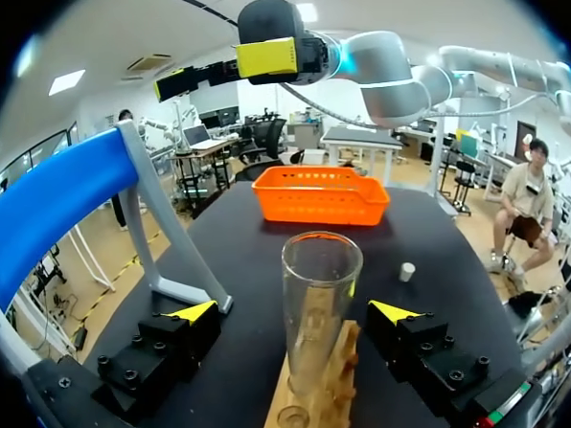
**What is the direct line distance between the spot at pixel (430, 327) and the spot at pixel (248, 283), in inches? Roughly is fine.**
Somewhere around 11in.

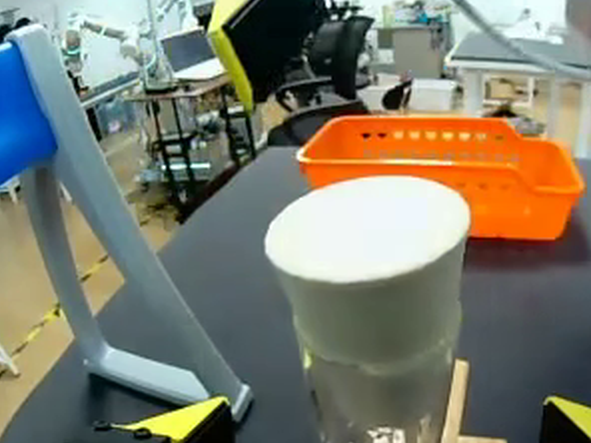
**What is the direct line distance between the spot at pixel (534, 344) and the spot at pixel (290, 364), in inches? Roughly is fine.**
Somewhere around 7in.

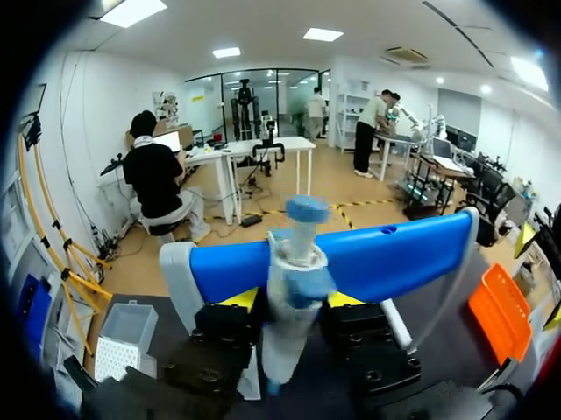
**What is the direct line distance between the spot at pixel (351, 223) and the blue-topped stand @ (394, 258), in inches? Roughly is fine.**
Somewhere around 71in.

